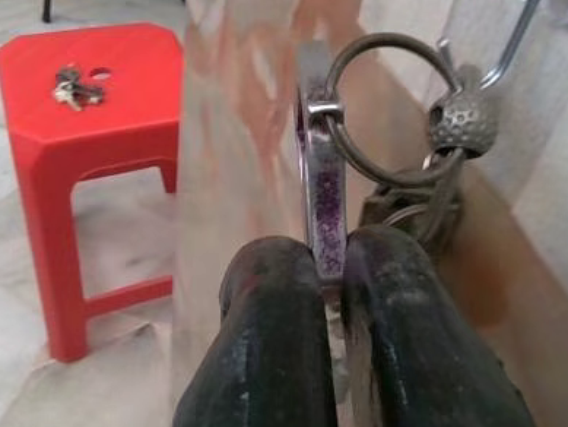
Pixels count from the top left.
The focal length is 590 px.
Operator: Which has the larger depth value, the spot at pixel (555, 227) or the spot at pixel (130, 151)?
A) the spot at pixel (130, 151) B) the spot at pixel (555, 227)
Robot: A) the spot at pixel (130, 151)
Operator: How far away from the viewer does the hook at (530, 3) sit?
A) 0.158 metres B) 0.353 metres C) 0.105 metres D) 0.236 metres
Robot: C) 0.105 metres
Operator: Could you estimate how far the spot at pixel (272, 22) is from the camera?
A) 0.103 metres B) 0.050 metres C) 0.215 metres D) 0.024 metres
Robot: C) 0.215 metres
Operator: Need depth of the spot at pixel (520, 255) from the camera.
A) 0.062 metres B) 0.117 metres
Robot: B) 0.117 metres
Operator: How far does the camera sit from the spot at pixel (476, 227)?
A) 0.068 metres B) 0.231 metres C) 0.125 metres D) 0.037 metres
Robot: C) 0.125 metres
